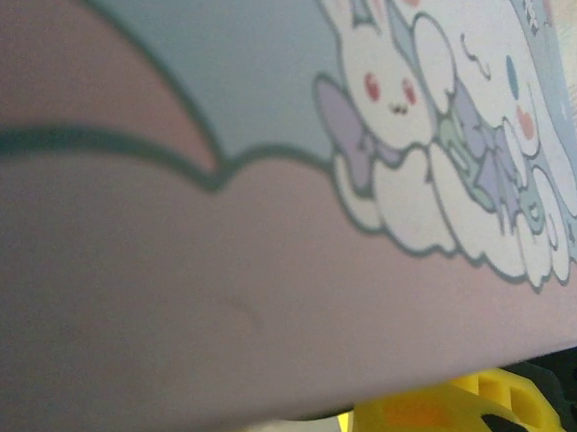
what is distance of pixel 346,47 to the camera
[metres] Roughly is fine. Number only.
0.08
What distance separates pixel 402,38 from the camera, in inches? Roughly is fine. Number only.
4
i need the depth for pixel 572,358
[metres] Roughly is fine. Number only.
0.14
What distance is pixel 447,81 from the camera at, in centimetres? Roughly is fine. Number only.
10
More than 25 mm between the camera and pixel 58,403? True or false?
True.
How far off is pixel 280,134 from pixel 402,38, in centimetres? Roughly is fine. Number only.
5
